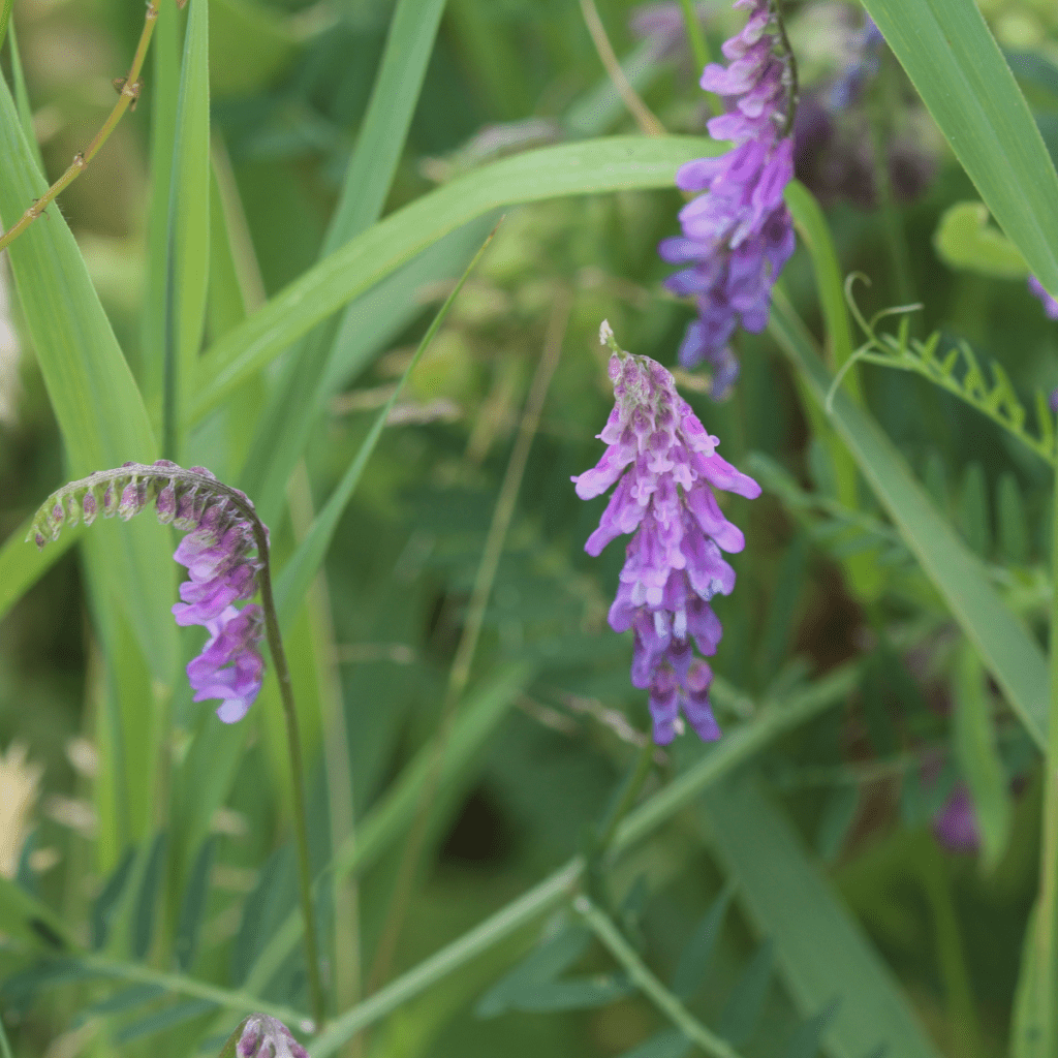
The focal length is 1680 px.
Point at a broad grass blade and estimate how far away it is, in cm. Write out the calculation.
Location: (427, 229)
Edges: (203, 365), (710, 141)
Apparent size = √((710 − 203)² + (365 − 141)²) = 554 px
True size ≈ 6.8 cm
Depth = focal length × true size ÷ apparent size = 1680 × 6.8 ÷ 554 = 20.6 cm
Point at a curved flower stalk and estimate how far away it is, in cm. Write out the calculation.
Location: (209, 603)
Edges: (145, 464), (322, 1014)
Apparent size = √((322 − 145)² + (1014 − 464)²) = 578 px
True size ≈ 5.9 cm
Depth = focal length × true size ÷ apparent size = 1680 × 5.9 ÷ 578 = 17.1 cm
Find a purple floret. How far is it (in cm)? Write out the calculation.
Location: (665, 537)
Edges: (647, 356), (675, 735)
Apparent size = √((675 − 647)² + (735 − 356)²) = 380 px
True size ≈ 3.7 cm
Depth = focal length × true size ÷ apparent size = 1680 × 3.7 ÷ 380 = 16.4 cm
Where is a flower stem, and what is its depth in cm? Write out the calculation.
Location: (294, 780)
Edges: (256, 522), (319, 1025)
Apparent size = √((319 − 256)² + (1025 − 522)²) = 507 px
True size ≈ 5.8 cm
Depth = focal length × true size ÷ apparent size = 1680 × 5.8 ÷ 507 = 19.2 cm
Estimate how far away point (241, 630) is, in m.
0.181
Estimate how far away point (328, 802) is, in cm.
28.4
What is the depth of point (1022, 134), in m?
0.184
